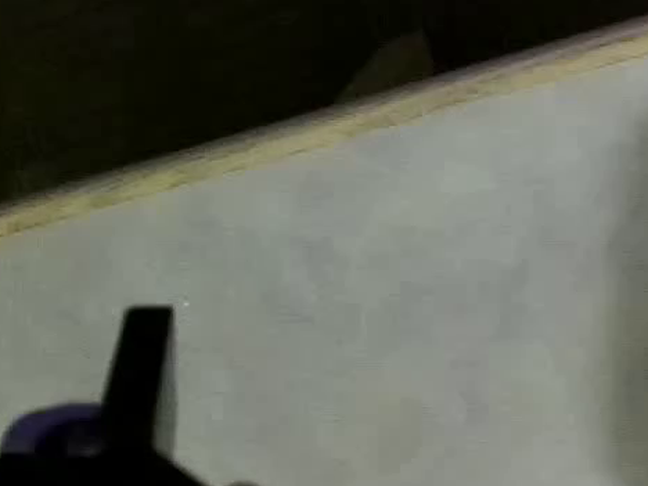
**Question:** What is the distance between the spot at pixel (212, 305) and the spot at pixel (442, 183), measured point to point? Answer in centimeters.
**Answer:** 12.0 centimeters.

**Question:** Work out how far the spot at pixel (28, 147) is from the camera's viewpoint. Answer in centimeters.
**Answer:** 128.5 centimeters.

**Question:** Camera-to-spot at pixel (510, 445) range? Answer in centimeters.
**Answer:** 46.3 centimeters.

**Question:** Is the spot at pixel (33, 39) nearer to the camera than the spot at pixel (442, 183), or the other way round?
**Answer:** The spot at pixel (442, 183).

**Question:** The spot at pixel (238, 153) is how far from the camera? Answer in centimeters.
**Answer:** 45.1 centimeters.

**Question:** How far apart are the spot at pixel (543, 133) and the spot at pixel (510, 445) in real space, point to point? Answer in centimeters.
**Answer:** 14.2 centimeters.

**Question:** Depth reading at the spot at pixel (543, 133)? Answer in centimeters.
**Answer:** 42.3 centimeters.

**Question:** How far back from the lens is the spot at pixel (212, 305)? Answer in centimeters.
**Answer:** 46.9 centimeters.

